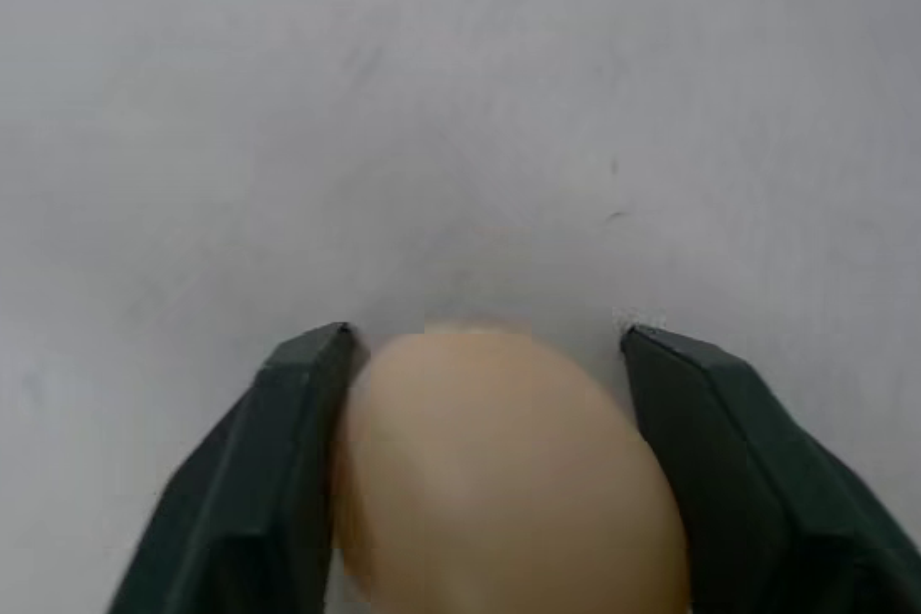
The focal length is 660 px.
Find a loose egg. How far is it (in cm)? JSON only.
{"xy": [500, 499], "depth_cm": 6.7}
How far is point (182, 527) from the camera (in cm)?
6.2
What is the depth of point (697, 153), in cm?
11.1
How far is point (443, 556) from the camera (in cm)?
6.8
